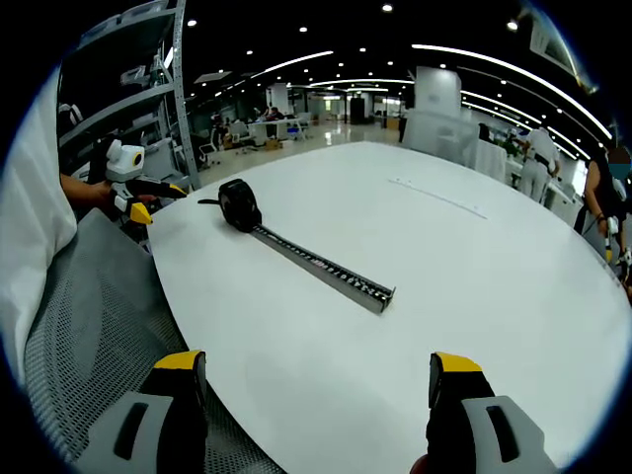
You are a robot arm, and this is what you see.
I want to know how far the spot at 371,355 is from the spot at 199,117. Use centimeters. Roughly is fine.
About 656 cm, straight-line.
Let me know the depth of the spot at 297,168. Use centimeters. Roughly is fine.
Its depth is about 66 cm.
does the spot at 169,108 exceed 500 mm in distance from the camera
Yes.
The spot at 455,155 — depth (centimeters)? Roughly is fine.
Close to 88 cm.
